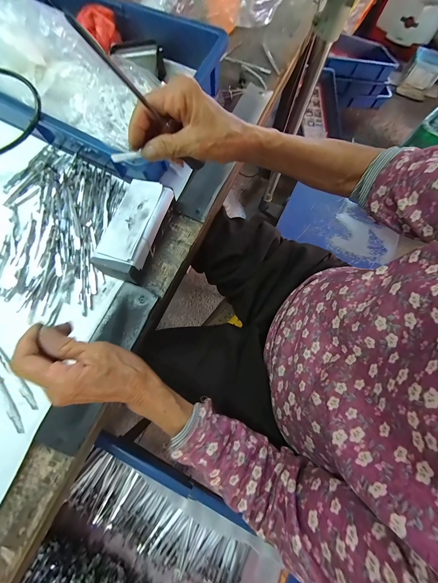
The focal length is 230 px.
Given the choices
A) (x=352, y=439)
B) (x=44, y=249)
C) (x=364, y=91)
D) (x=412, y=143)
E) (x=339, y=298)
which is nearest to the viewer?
(x=352, y=439)

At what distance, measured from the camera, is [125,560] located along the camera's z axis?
14.74 inches

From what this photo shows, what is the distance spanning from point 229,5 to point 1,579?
2.803ft

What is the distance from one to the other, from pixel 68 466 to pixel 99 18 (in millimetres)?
715

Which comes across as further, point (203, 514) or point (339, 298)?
point (203, 514)

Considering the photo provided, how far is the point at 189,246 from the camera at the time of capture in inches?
14.43

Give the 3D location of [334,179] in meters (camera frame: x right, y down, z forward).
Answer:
(0.151, -0.147, 0.300)

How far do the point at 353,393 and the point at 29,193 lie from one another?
54.0cm

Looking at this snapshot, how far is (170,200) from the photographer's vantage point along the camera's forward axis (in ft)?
1.123

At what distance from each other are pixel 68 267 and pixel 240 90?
48.0 cm

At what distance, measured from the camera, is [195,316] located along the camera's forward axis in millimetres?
996

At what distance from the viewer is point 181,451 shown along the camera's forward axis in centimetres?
23.4

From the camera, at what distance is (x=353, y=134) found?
1467 mm

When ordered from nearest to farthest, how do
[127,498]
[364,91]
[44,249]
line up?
1. [44,249]
2. [127,498]
3. [364,91]

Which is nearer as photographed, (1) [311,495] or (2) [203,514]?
(1) [311,495]

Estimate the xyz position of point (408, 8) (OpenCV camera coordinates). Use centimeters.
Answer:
(127.7, -191.3, 154.3)

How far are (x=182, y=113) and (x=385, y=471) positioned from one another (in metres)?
0.346

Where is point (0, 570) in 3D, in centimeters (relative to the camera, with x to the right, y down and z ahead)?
(-23.2, 29.8, 24.4)

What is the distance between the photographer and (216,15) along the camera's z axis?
412mm

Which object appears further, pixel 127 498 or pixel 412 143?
pixel 412 143

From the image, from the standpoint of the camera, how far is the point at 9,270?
330mm

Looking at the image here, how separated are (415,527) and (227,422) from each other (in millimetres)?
165

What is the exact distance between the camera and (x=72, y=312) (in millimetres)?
323
